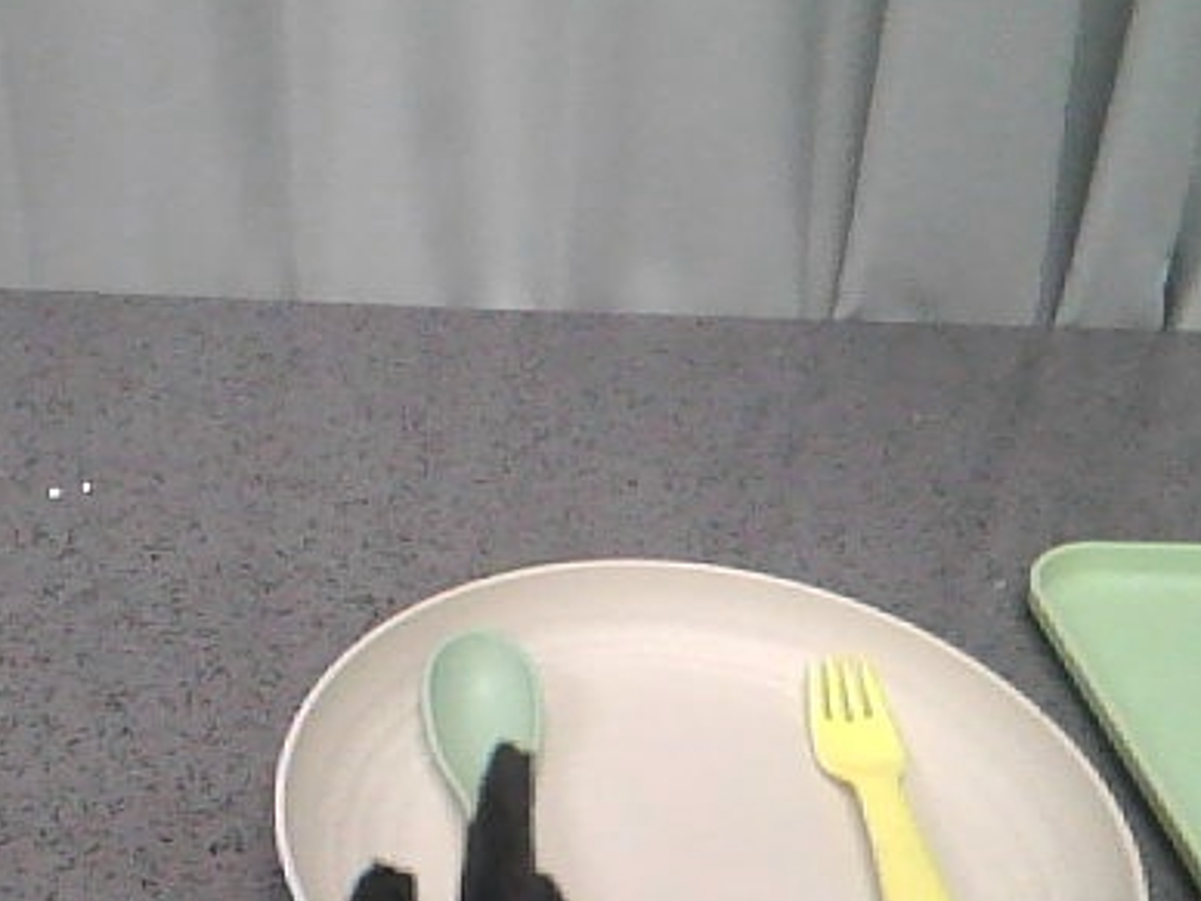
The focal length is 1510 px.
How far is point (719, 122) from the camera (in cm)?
68.4
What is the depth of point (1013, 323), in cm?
74.5
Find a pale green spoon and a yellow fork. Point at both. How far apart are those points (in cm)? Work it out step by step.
Pale green spoon: pixel (484, 704), depth ~ 44.7 cm
Yellow fork: pixel (905, 877), depth ~ 40.9 cm
Offset in the image plane ~ 12.1 cm
Depth offset = 44.7 - 40.9 = 3.8 cm
Total distance = sqrt(offset in the image plane**2 + depth offset**2) = sqrt(12.1**2 + 3.8**2) = 12.7 cm
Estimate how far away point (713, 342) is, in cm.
71.4
